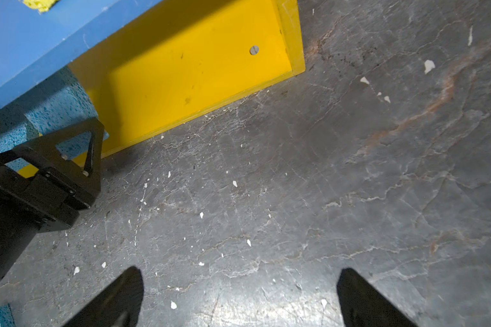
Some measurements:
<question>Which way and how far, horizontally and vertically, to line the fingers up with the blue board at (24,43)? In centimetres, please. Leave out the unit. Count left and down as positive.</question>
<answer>[13.7, -8.6]</answer>
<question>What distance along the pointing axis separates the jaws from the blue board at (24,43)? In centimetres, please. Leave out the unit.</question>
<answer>8.4</answer>
